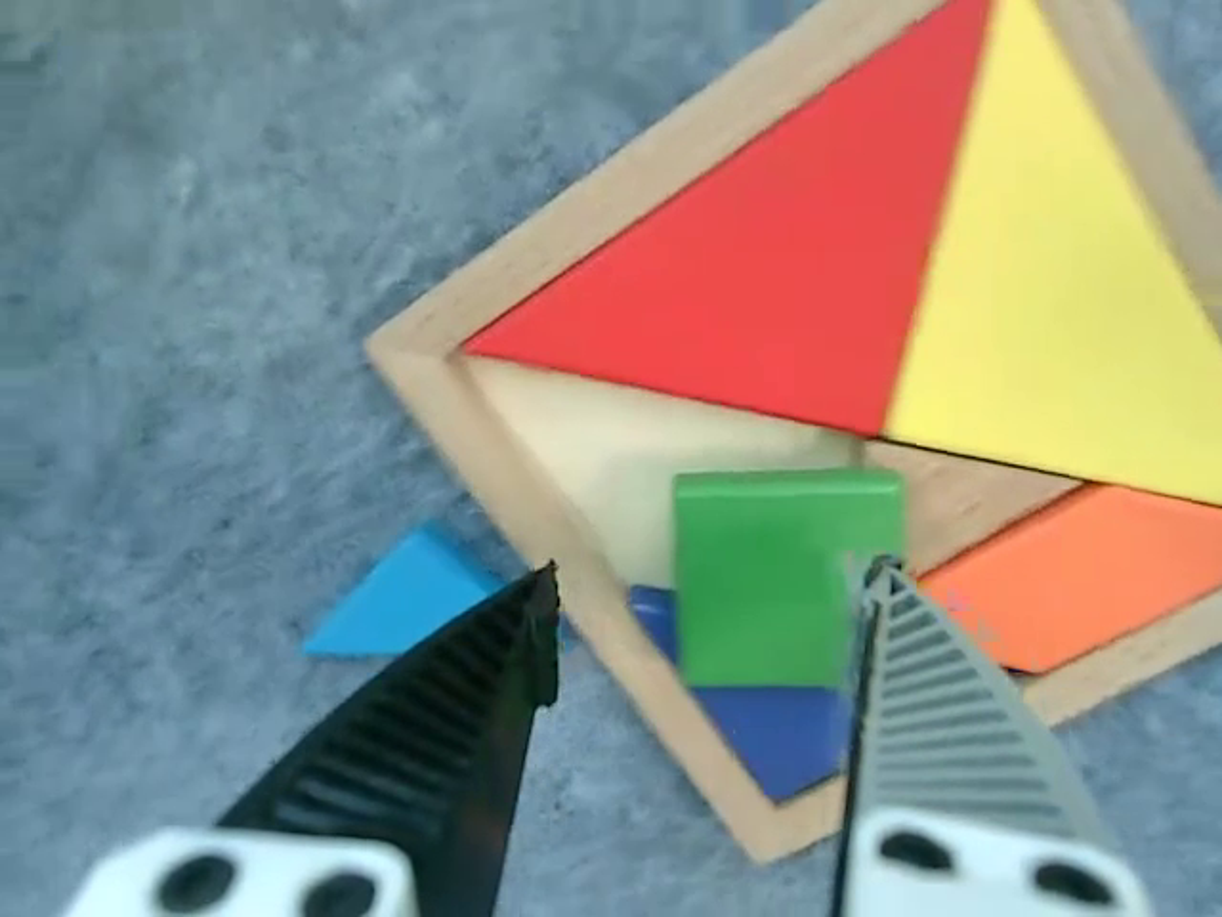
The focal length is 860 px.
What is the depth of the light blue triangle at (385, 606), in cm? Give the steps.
Actual span ≈ 3.4 cm
Edges: (315, 654), (470, 550)
Span in the image = √((470 - 315)² + (654 - 550)²) = 187 px
Distance = focal length · actual span / span in the image = 860 · 3.4 / 187 = 15.6 cm
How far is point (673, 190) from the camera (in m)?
0.13
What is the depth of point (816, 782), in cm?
15.8
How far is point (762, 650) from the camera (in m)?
0.14
